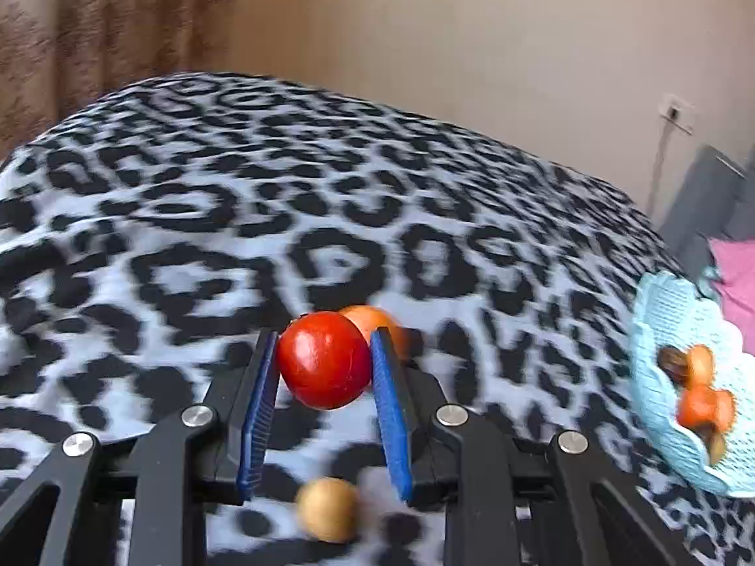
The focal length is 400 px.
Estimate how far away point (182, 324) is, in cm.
20.1
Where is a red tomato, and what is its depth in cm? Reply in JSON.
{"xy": [322, 352], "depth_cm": 11.1}
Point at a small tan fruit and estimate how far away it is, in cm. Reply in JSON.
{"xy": [326, 502], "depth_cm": 13.0}
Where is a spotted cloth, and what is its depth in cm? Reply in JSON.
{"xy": [116, 266], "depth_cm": 21.4}
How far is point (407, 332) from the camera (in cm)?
23.3
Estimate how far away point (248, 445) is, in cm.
7.3
